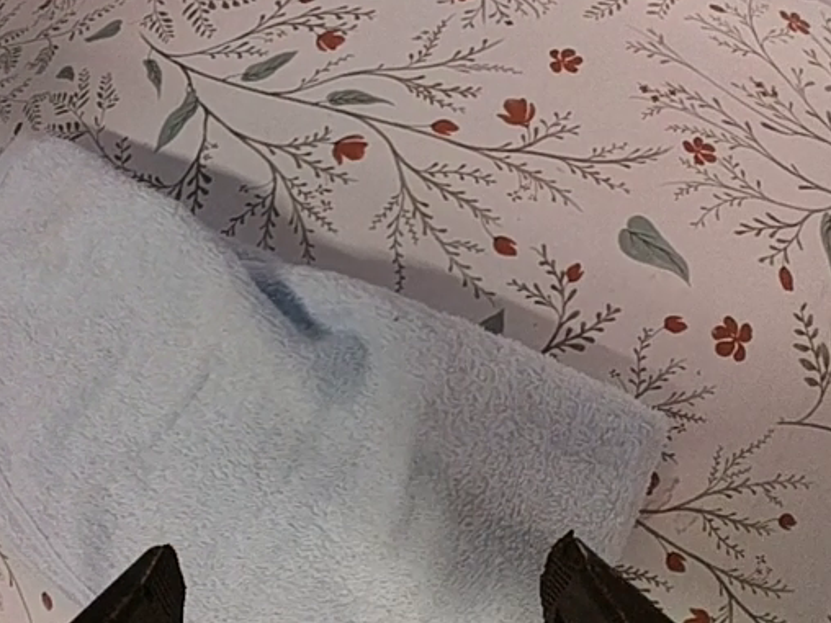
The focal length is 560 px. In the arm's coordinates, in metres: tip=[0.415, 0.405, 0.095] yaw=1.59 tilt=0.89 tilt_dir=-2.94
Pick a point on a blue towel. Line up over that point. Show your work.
Blue towel: pixel (362, 468)
Spot straight below the gripper: (414, 554)
Offset right in the image ≈ -0.016 m
Offset up in the image ≈ 0.028 m
Image right, in the arm's axes = (cos(yaw), sin(yaw)) = (cos(1.59), sin(1.59)) = (-0.019, 1.000)
Image up, in the arm's axes = (-sin(yaw), cos(yaw)) = (-1.000, -0.019)
Move = offset right * image right + offset up * image up = -0.016 * (-0.019, 1.000) + 0.028 * (-1.000, -0.019) = (-0.028, -0.017) m
Target = tip + move = (0.415, 0.405) + (-0.028, -0.017) = (0.387, 0.388) m
Length of the move = sqrt((-0.028)^2 + (-0.017)^2) = 0.033 m
Lined up to begin with (within 0.02 m)? 0.033 >= 0.02, so no
